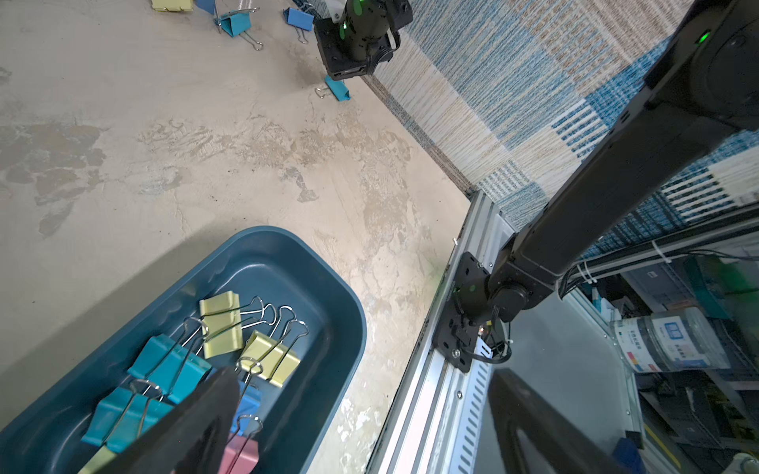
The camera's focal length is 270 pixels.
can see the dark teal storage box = true
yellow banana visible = false
